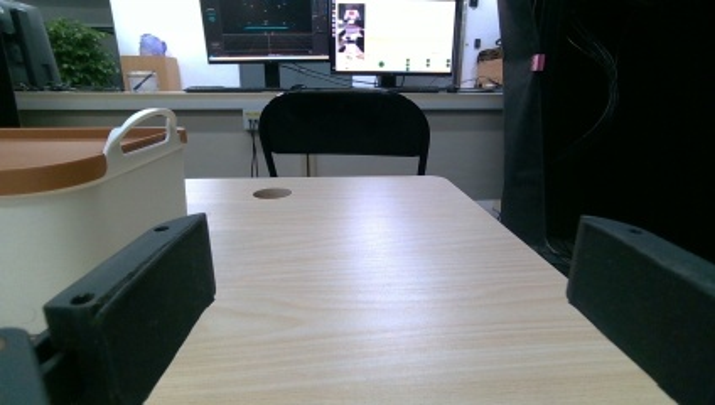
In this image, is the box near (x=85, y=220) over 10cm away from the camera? yes
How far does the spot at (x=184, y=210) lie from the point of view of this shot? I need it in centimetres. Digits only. 32.2
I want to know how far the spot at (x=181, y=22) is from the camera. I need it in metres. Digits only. 4.367
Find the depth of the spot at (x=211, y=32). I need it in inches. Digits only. 70.3
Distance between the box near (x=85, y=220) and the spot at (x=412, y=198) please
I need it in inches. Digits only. 13.4
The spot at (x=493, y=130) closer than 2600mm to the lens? yes
